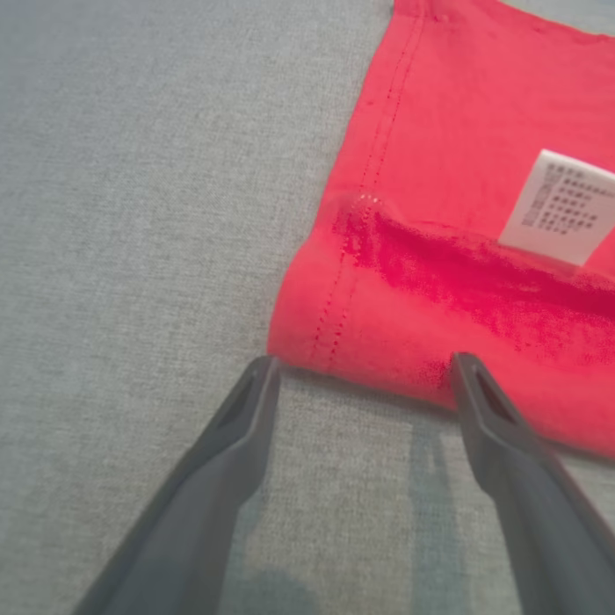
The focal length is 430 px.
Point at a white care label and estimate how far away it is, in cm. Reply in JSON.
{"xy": [572, 207], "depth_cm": 11.1}
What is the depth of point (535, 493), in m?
0.069
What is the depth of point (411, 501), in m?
0.119
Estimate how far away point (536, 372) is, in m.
0.125
